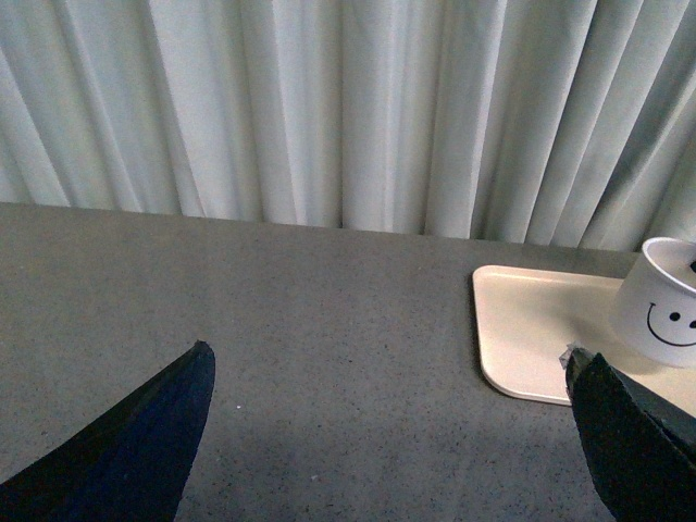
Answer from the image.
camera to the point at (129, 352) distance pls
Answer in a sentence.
The point at (129, 352) appears at a camera distance of 17.3 inches.

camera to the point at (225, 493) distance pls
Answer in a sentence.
The point at (225, 493) appears at a camera distance of 12.2 inches.

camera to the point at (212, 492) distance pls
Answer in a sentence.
The point at (212, 492) appears at a camera distance of 12.3 inches.

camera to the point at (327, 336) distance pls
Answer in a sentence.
The point at (327, 336) appears at a camera distance of 18.4 inches.

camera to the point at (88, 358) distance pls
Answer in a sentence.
The point at (88, 358) appears at a camera distance of 16.9 inches.

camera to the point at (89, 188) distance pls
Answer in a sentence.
The point at (89, 188) appears at a camera distance of 29.3 inches.

